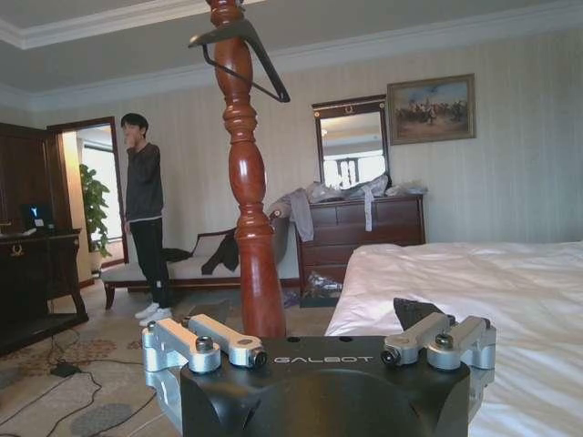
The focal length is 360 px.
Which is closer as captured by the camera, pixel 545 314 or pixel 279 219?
pixel 545 314

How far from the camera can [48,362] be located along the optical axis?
228.8 cm

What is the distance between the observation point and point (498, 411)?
15.93 inches

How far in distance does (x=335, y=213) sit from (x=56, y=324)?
2515mm

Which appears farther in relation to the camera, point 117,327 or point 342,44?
point 342,44

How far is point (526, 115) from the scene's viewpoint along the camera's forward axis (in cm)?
339.5

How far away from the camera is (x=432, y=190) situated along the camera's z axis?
360.1cm

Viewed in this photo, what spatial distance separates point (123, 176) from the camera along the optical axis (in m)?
4.27

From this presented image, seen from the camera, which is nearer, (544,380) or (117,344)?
(544,380)

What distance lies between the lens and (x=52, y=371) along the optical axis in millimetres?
2139

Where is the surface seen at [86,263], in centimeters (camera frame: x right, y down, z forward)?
(-282.4, 55.3, 487.8)

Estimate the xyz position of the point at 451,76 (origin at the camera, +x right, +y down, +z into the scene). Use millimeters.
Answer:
(1548, -1435, 3496)

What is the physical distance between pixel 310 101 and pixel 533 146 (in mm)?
2214

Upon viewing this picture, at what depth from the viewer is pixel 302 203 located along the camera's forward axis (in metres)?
3.33

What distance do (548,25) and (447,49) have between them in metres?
0.89

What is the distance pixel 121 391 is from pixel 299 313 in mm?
1423

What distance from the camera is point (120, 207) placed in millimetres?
4294

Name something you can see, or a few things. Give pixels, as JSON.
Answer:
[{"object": "black clothes hanger", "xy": [240, 55]}]
